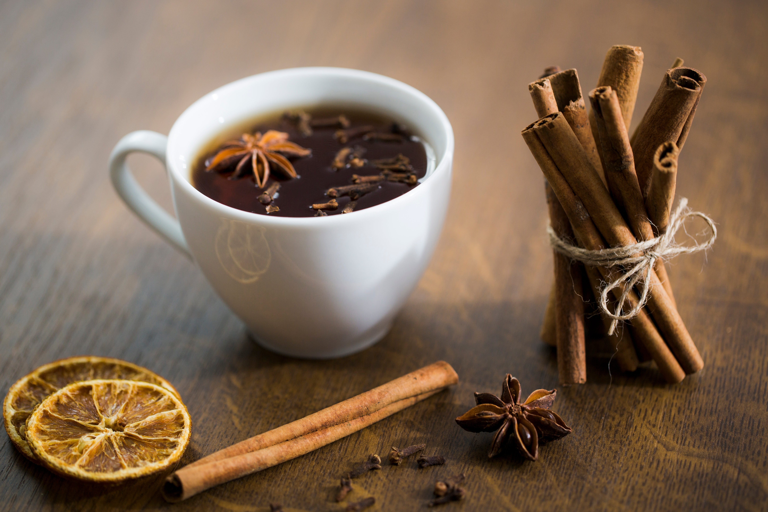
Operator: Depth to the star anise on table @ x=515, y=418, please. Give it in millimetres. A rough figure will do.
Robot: 293 mm, roughly.
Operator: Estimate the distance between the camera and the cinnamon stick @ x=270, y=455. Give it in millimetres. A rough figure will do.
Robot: That's 289 mm.
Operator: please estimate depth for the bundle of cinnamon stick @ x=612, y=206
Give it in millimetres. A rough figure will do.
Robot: I'd estimate 294 mm.
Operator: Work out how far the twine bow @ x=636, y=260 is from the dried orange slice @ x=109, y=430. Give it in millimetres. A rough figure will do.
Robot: They're about 153 mm apart.
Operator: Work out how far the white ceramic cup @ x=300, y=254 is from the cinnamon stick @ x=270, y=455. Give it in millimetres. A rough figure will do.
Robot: Approximately 56 mm.
